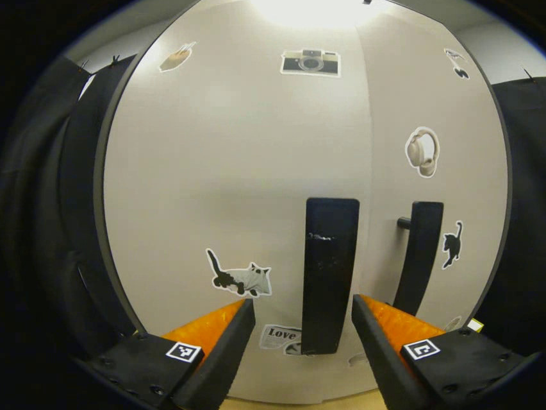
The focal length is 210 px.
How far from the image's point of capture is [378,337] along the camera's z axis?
0.244 feet

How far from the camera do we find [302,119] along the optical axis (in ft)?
0.48

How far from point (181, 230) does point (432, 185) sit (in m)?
0.23

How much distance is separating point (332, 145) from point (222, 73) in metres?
0.12

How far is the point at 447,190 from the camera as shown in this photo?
0.14 m

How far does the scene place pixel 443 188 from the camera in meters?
0.14

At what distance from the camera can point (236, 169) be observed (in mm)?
153

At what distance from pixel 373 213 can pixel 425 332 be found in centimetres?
11.0

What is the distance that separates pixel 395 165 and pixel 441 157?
5.8cm

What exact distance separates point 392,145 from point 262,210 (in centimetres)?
12.3

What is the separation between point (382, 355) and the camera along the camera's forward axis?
0.200ft

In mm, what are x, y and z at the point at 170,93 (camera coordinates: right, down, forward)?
(-104, -119, 152)

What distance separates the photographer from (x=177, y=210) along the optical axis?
0.16 meters

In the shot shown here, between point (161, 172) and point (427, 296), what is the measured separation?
11.96 inches

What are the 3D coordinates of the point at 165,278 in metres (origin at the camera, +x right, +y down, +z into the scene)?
(-0.108, 0.080, 0.170)

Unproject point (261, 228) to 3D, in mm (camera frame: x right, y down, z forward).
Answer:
(-9, 20, 157)

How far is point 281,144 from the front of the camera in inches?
5.86

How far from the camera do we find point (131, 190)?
163mm
